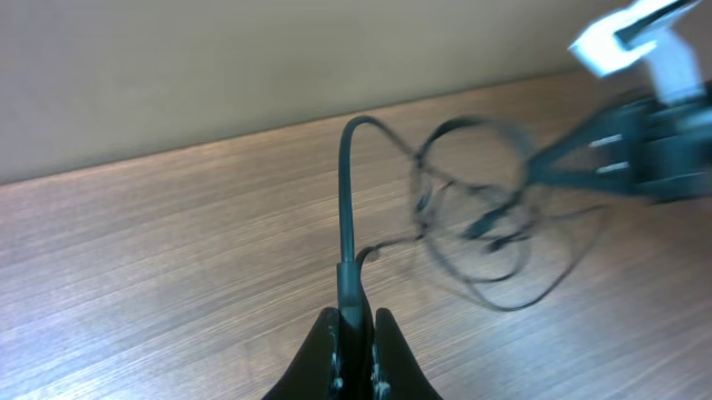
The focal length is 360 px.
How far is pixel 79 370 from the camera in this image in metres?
0.363

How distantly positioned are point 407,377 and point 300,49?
0.458 meters

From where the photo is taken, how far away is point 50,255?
0.409 metres

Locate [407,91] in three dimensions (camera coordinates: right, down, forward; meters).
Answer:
(0.087, -0.187, 0.614)

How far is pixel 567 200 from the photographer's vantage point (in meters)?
0.591

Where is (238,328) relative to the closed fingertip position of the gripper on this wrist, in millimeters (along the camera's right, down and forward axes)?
(-133, 111, 314)

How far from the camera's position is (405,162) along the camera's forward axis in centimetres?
56.5

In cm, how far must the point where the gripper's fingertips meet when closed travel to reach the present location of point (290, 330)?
35.1

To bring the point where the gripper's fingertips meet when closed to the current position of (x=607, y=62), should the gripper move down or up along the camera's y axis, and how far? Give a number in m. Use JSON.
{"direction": "up", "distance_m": 0.129}

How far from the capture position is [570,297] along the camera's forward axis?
19.89 inches

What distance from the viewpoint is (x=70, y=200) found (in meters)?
0.443

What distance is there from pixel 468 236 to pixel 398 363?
48.4 centimetres

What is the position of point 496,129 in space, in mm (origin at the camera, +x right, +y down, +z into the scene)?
(249, -127, 638)

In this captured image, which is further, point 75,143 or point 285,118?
point 285,118

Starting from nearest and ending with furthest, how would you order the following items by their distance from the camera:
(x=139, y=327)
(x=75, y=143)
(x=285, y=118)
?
(x=139, y=327) → (x=75, y=143) → (x=285, y=118)

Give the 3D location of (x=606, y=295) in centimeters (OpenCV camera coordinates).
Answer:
(36.3, 13.6, 51.8)

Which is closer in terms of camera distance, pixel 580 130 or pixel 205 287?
pixel 580 130

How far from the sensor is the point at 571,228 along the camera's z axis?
1.850 ft

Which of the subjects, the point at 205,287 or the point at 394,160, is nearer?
the point at 205,287

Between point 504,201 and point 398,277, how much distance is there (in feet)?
0.731

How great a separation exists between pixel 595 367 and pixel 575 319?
0.199ft

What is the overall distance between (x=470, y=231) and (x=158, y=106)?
1.473ft

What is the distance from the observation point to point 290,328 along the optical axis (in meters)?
0.419

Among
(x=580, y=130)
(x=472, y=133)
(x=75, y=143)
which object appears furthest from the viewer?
(x=472, y=133)

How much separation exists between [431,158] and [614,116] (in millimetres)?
333

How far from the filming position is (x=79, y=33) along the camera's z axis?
1.105 ft

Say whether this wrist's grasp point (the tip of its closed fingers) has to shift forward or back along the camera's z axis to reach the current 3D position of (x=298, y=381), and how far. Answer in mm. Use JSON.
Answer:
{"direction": "back", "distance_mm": 37}
